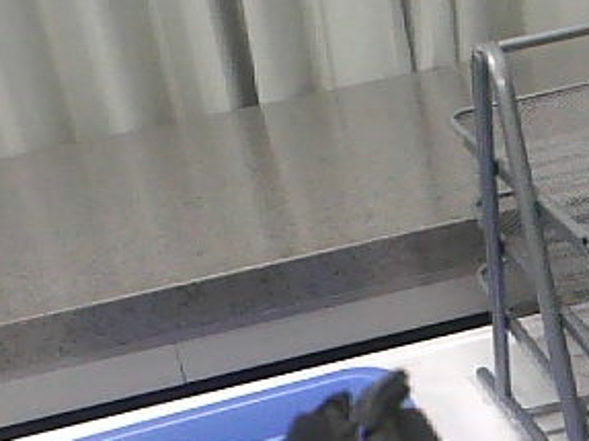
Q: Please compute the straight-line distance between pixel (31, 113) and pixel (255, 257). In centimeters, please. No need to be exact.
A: 63 cm
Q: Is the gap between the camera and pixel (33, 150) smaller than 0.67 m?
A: No
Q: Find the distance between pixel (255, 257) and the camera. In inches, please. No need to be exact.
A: 31 in
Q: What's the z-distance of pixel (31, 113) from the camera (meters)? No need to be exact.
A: 1.31 m
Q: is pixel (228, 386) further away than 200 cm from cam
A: No
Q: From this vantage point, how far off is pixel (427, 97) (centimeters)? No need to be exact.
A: 119 cm
